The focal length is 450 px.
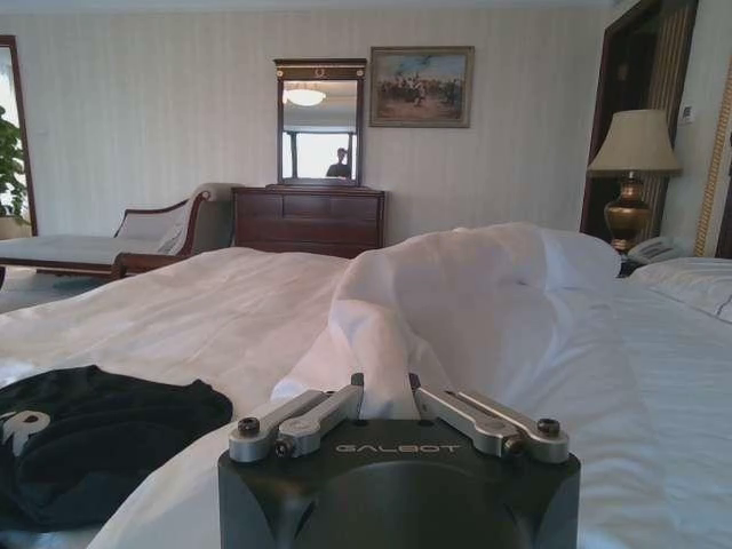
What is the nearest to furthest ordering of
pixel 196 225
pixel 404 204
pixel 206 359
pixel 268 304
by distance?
pixel 206 359
pixel 268 304
pixel 196 225
pixel 404 204

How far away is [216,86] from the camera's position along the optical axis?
3678 millimetres

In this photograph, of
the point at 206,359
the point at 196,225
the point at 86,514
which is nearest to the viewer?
the point at 86,514

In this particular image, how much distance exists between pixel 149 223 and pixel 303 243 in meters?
1.48

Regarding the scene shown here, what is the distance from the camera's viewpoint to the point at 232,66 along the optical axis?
3.63m

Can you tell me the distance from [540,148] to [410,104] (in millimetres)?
1075

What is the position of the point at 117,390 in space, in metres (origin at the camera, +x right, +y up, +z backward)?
(-0.337, -0.157, -0.620)

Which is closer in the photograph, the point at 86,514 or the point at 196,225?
the point at 86,514

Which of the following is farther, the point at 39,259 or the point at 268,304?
the point at 39,259

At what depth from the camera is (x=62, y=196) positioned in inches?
158.35

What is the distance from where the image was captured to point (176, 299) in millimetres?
1138

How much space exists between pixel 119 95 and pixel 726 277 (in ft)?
14.06

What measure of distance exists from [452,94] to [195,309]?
121.10 inches

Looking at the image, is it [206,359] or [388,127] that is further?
[388,127]

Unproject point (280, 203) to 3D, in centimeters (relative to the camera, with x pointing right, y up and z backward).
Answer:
(-58.7, 55.9, -333.3)

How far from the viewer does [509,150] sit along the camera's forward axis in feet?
11.51

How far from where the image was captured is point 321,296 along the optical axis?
47.28 inches

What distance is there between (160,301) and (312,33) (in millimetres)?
3127

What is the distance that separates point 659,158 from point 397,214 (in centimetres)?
195.0

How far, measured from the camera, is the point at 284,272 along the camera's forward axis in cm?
144.1

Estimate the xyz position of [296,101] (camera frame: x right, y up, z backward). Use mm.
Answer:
(-506, 1426, -3595)

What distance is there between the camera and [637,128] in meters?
2.15

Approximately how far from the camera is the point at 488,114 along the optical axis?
3478mm
